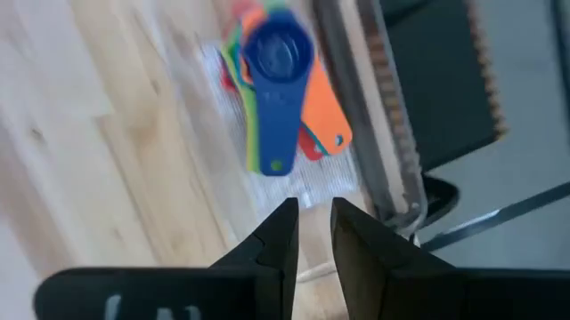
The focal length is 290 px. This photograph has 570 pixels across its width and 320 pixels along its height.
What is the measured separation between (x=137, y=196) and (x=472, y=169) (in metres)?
1.39

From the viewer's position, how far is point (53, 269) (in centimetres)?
28.6

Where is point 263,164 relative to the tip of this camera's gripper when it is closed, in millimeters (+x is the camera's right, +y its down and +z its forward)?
(-32, -15, 141)

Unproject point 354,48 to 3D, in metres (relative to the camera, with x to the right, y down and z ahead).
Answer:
(0.072, -0.120, 0.311)

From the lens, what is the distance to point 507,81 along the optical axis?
50.00 inches

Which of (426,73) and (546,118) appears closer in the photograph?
(426,73)

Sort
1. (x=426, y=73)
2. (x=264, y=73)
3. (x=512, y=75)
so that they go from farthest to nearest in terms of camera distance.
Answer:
(x=512, y=75), (x=426, y=73), (x=264, y=73)

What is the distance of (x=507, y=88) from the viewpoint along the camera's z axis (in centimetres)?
127.3

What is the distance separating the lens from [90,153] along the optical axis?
282 millimetres

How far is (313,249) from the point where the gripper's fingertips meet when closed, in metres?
0.24

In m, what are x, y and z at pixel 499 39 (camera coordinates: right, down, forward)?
(0.916, -0.522, 1.244)

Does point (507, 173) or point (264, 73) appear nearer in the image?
point (264, 73)

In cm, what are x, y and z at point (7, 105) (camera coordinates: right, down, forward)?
(-25.9, -5.0, 26.6)

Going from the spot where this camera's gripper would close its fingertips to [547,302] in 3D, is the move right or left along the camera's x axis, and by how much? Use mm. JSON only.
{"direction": "right", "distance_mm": 21}

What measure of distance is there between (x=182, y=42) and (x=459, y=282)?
309 millimetres

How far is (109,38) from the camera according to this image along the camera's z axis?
0.28m

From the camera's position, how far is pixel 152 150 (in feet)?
0.96

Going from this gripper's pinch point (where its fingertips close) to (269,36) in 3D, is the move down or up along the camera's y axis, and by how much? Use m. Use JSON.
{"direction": "up", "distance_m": 0.118}

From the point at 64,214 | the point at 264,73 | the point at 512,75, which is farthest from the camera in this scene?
the point at 512,75

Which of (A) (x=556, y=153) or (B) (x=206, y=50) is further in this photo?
(A) (x=556, y=153)

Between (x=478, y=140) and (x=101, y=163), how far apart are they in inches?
54.83

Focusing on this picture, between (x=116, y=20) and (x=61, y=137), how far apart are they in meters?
0.12

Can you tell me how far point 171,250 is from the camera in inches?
11.99

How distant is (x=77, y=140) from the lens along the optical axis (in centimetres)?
27.9

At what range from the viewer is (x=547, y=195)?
4.457 feet

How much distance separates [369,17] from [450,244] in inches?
50.96

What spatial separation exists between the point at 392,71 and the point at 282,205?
10.78 inches
